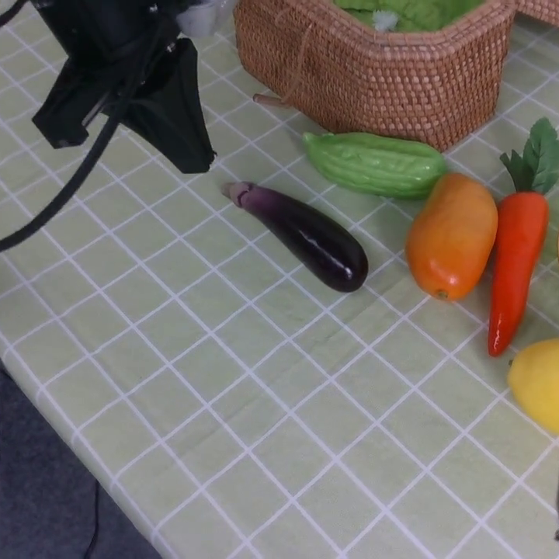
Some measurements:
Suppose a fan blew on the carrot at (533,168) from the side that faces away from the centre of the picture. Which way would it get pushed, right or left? Left.
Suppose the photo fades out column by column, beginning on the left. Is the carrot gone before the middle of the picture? No.
